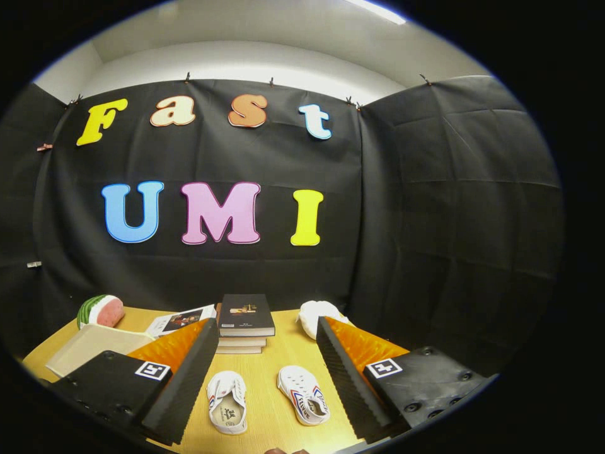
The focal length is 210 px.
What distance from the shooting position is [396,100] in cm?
93.8

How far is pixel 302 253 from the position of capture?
3.303 feet

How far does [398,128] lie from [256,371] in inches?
54.59

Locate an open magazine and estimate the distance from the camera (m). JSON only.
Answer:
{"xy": [179, 320], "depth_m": 0.509}

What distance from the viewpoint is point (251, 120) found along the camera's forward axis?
0.897 m

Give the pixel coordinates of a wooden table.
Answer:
(275, 416)

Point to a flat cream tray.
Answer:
[94, 343]

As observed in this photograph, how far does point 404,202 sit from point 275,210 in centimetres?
65.5

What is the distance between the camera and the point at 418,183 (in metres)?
0.900

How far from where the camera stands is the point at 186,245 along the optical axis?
796mm

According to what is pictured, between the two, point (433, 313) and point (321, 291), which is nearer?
point (433, 313)

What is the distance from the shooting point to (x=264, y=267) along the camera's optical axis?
3.066 ft

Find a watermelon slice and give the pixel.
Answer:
[100,311]

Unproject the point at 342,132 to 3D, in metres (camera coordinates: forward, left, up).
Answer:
(1.103, -0.258, 0.640)

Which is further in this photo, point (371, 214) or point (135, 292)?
point (371, 214)

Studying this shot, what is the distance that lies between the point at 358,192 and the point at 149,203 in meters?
1.077

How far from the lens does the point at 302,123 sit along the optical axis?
1.002 m

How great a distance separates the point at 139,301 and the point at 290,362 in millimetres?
773

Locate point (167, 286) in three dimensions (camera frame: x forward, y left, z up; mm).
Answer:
(756, 605, -311)

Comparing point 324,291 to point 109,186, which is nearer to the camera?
point 109,186

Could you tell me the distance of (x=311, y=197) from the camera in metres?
1.020
